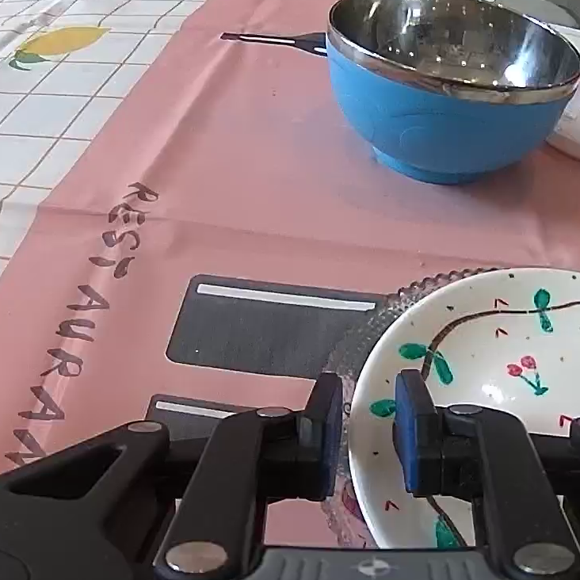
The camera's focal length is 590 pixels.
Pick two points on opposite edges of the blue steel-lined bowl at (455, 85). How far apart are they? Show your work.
Actual span ≈ 10.5 cm
Edge pixels: (328, 59), (559, 117)
Span in pixels = √((559 - 328)² + (117 - 59)²) = 238 px
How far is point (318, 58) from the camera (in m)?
0.381
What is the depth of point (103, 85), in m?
0.328
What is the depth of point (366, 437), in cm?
15.2
